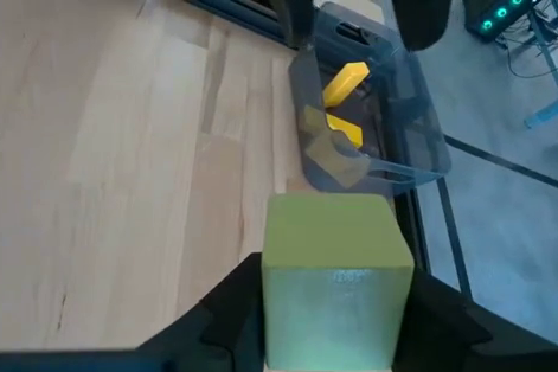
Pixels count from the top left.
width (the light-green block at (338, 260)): 3.1 centimeters.
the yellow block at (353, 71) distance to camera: 41.9 centimeters.
